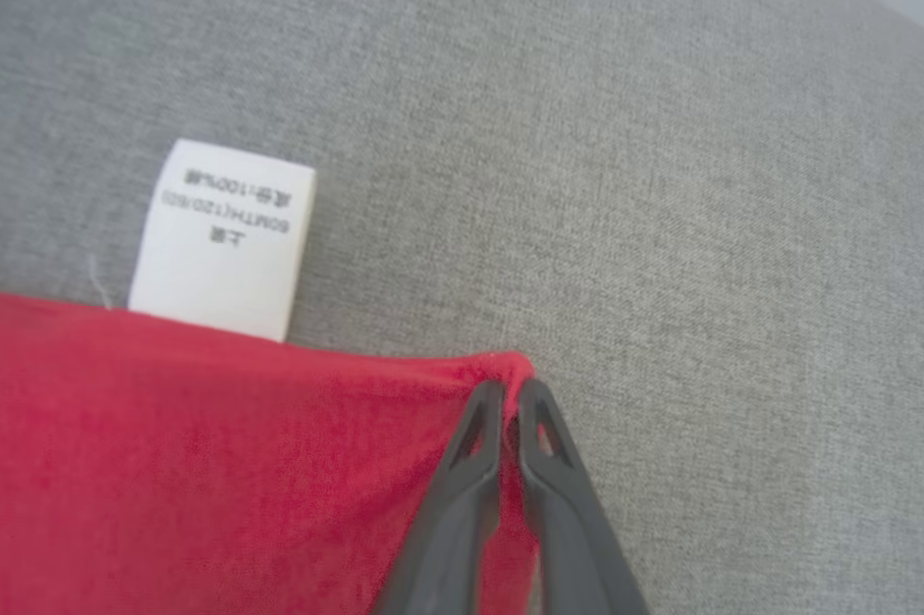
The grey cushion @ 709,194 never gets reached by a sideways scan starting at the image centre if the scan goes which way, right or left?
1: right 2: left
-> 2: left
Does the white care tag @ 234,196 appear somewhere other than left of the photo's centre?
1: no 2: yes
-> 1: no
